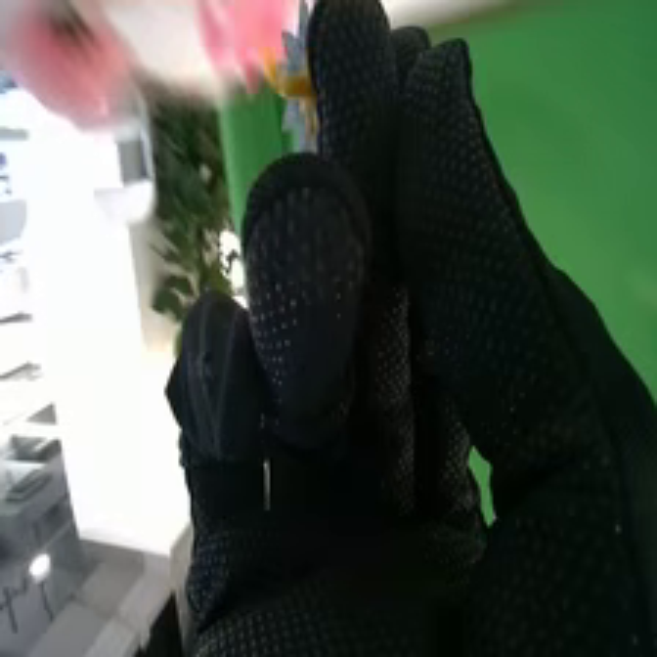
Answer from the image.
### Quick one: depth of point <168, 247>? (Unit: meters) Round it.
2.31 m

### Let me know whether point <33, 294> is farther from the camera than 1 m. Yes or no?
Yes

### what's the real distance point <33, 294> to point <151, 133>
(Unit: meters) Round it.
1.20 m

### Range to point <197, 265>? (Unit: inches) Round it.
97 in

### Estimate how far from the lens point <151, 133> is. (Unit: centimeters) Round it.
211 cm

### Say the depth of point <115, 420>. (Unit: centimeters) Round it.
242 cm

